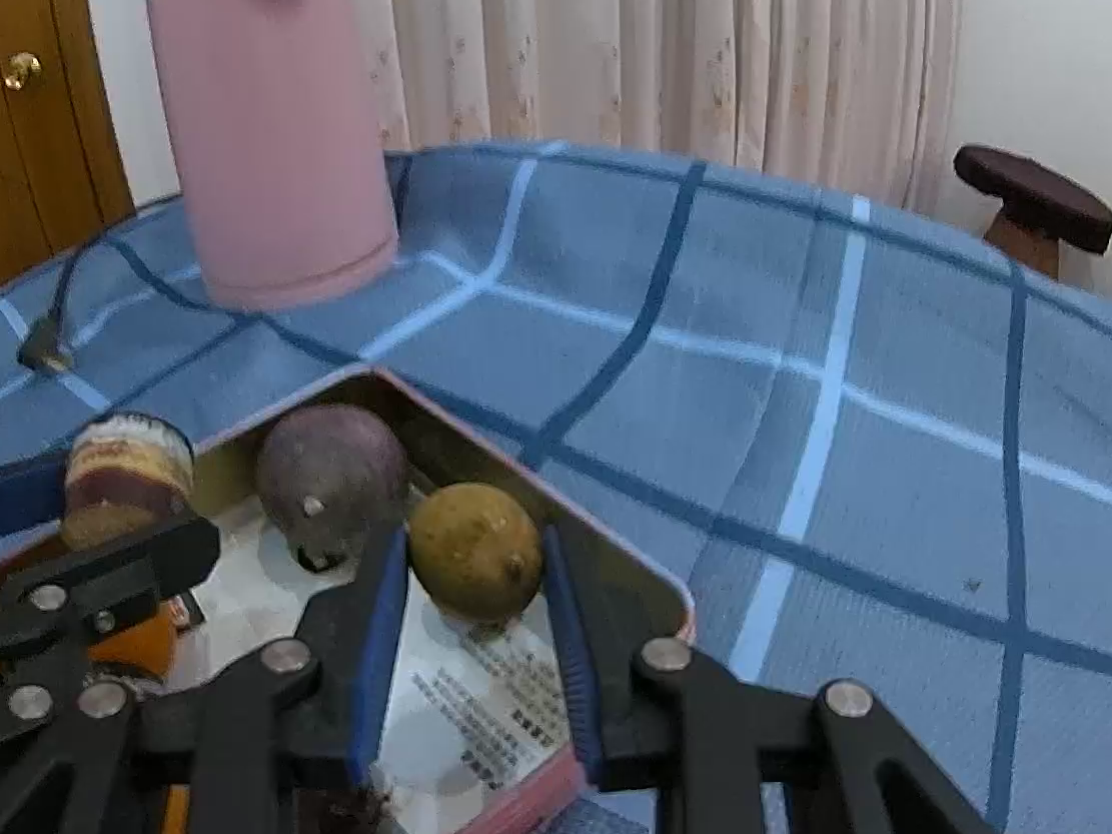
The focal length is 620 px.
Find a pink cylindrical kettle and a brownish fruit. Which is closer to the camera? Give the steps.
Pink cylindrical kettle: pixel (251, 10), depth ≈ 26.2 cm
Brownish fruit: pixel (474, 543), depth ≈ 11.2 cm
Depths: 11.2 < 26.2
Closer to the camera: brownish fruit
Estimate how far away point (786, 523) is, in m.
0.200
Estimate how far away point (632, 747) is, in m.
0.065
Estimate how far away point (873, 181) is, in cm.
164.7
